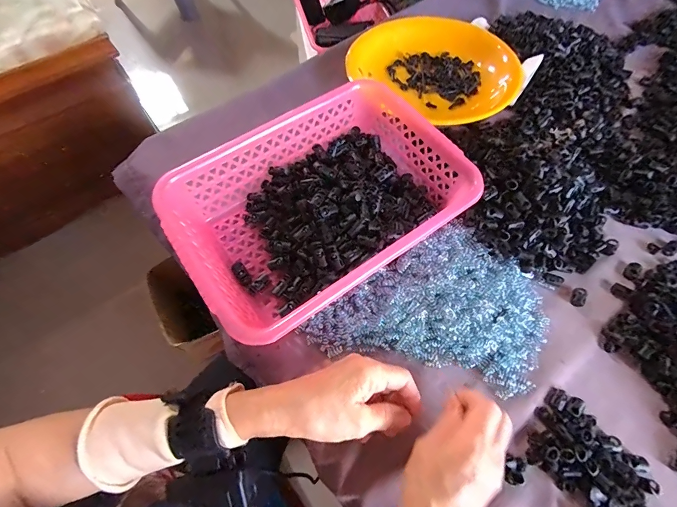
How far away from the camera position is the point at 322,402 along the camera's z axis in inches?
10.51

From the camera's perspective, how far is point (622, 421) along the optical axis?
34.6 cm

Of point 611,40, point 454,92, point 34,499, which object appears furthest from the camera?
point 611,40

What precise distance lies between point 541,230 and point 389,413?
0.869 ft

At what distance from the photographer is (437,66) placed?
546mm

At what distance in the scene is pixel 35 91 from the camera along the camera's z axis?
686mm

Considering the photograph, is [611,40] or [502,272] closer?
[502,272]

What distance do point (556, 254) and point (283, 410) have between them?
345 mm

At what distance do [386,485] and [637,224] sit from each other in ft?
1.395

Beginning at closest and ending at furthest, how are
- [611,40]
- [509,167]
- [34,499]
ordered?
[34,499] → [509,167] → [611,40]

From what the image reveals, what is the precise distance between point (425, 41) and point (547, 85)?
197mm

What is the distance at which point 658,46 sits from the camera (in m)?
0.582

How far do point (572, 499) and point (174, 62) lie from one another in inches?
78.50

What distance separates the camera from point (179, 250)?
13.19 inches

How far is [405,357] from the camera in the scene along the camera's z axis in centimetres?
36.6

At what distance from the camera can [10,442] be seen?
0.261 m

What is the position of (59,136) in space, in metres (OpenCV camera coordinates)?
(-0.629, -0.262, 0.791)

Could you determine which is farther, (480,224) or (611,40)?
(611,40)

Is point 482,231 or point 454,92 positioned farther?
point 454,92

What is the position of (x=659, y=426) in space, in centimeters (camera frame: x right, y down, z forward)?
(31.6, 17.1, 34.7)

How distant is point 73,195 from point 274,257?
80.8 centimetres

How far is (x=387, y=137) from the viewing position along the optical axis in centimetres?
46.0

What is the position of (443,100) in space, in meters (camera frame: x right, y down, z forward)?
(0.154, -0.225, 0.516)
